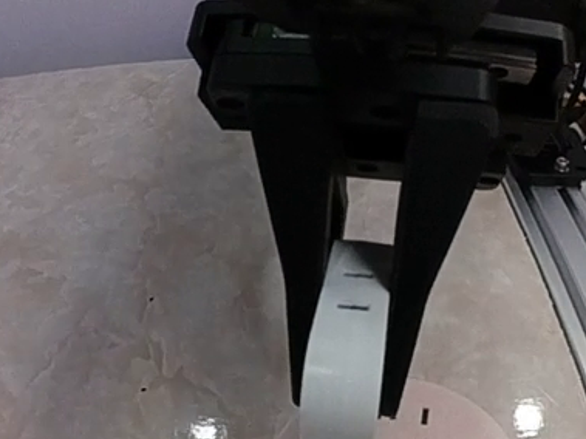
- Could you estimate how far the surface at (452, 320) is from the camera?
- It's roughly 276 millimetres from the lens.
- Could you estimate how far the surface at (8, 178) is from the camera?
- It's roughly 397 millimetres from the lens.
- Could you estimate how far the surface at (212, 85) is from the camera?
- It's roughly 135 millimetres from the lens.
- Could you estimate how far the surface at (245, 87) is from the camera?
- It's roughly 131 millimetres from the lens.
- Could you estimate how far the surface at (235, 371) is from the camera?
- It's roughly 256 millimetres from the lens.
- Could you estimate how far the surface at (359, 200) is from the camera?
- It's roughly 355 millimetres from the lens.
